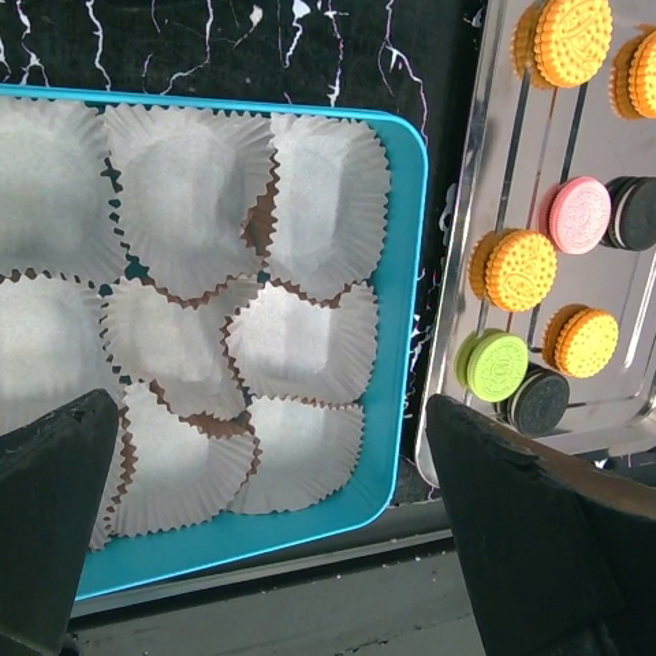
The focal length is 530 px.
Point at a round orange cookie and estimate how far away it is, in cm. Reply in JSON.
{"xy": [522, 263], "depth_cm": 30.4}
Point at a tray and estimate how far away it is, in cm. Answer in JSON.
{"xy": [532, 137], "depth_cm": 29.7}
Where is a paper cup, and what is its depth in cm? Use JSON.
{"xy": [7, 187], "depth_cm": 20.0}
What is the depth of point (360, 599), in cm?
34.8
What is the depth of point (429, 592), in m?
0.373
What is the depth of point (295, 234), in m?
0.246
